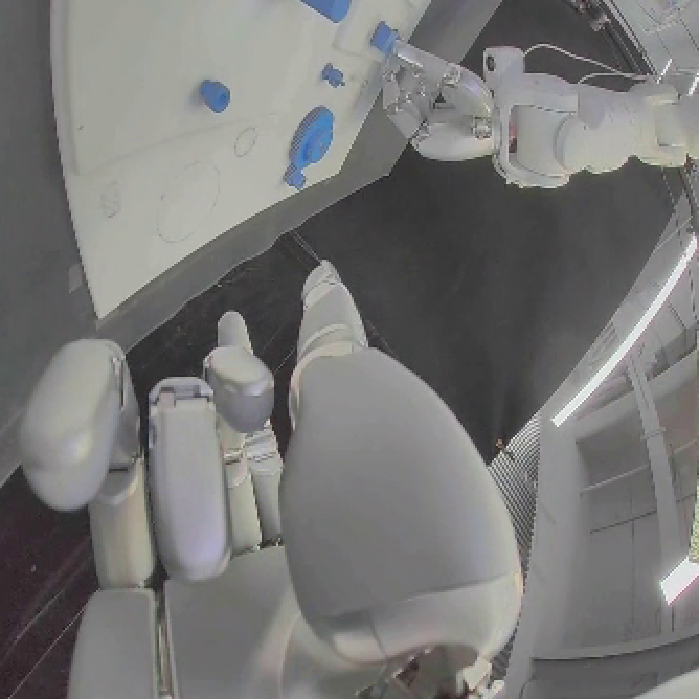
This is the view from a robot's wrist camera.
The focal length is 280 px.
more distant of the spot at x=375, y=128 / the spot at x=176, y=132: spot at x=375, y=128
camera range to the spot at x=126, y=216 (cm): 13.9
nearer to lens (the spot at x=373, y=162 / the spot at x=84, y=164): spot at x=84, y=164
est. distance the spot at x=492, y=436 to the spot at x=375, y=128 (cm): 102.1
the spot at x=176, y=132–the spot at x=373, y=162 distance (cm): 51.1
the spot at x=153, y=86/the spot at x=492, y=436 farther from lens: spot at x=492, y=436
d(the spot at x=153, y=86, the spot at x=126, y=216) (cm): 7.3
